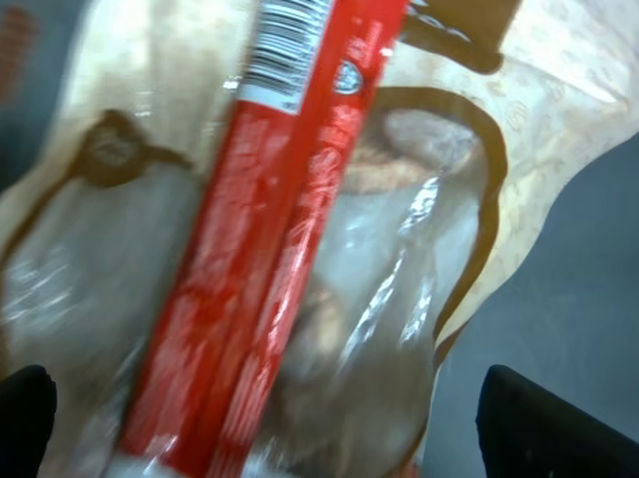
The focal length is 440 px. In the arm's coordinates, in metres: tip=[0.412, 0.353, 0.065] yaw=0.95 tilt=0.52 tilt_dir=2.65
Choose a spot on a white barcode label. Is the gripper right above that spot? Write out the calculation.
White barcode label: pixel (294, 14)
Spot straight below the gripper: (255, 388)
Error right in the image ≈ 0.008 m
Error up in the image ≈ 0.085 m
Image right, in the arm's axes = (cos(yaw), sin(yaw)) = (cos(0.95), sin(0.95)) = (0.582, 0.813)
Image up, in the arm's axes = (-sin(yaw), cos(yaw)) = (-0.813, 0.582)
Move = error right × image right + error up × image up = 0.008 × (0.582, 0.813) + 0.085 × (-0.813, 0.582) = (-0.064, 0.056) m
New position = tip + move = (0.412, 0.353) + (-0.064, 0.056) = (0.348, 0.409) m
Distance to move = √((-0.064)² + 0.056²) = 0.085 m
Lined up (within 0.02 m)? 0.085 ≥ 0.02, so no
